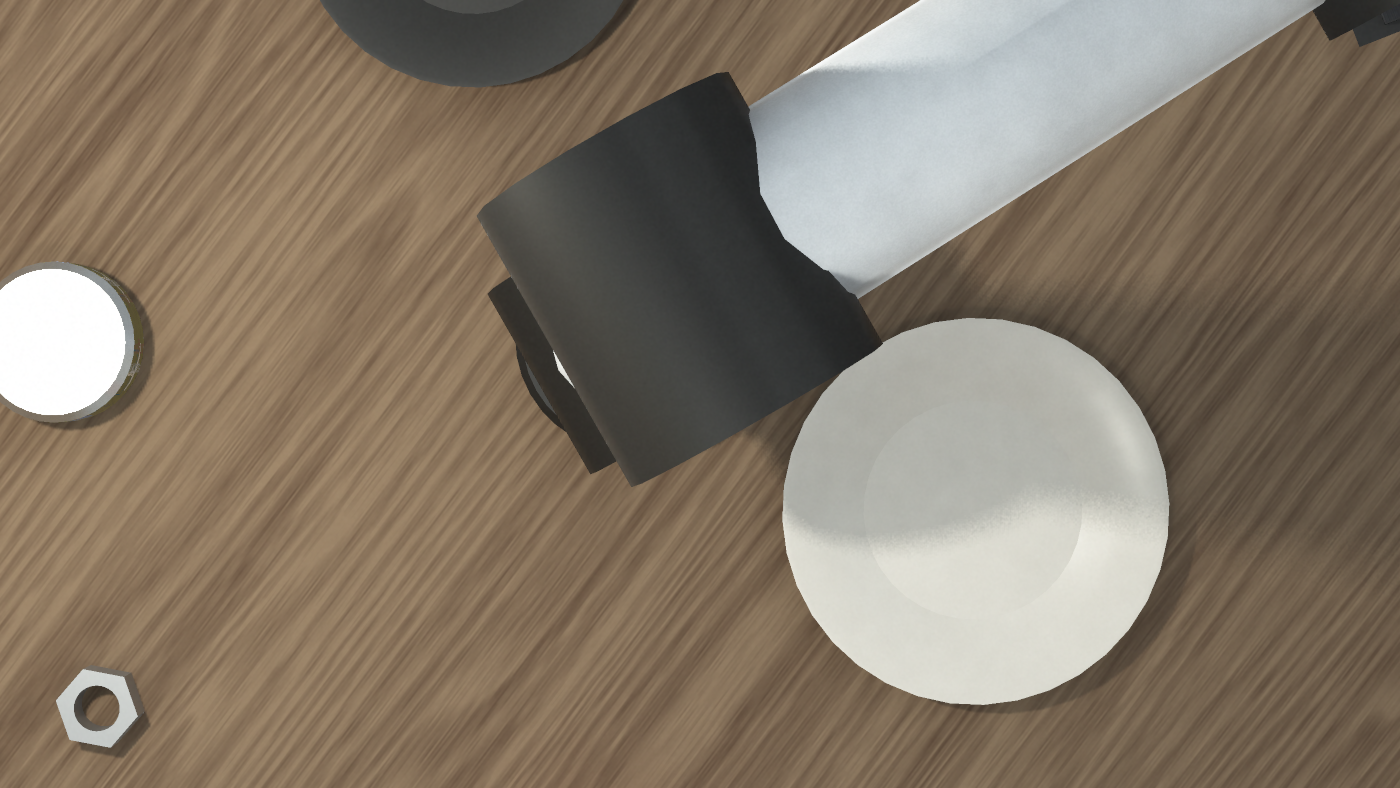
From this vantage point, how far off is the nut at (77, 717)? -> 1.50 m
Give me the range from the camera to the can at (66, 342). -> 1.48 m
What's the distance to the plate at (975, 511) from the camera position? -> 1.52 m
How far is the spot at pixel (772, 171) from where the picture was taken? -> 0.86 m
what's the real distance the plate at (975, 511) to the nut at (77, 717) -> 0.49 m
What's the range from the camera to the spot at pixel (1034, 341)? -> 1.50 m
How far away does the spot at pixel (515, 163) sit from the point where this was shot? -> 1.52 m
